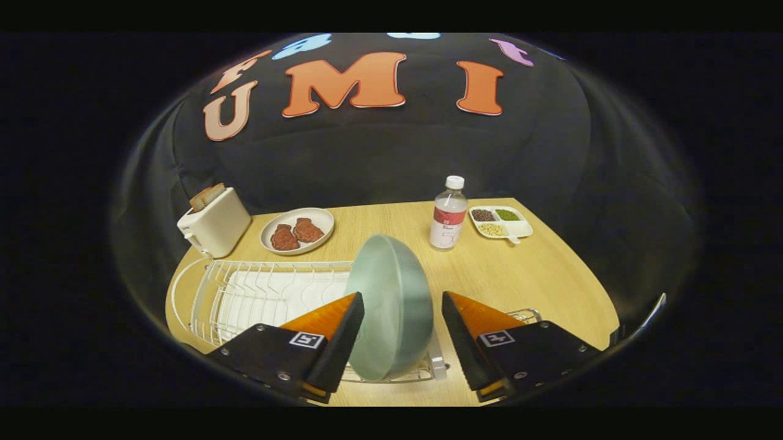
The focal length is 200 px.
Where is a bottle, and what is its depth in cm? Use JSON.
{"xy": [449, 200], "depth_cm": 33.7}
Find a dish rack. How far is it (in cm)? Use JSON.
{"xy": [254, 292], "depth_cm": 30.0}
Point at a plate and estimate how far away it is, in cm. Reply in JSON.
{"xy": [322, 217], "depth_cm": 50.6}
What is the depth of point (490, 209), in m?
0.521
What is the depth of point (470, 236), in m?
0.451
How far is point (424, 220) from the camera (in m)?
0.513
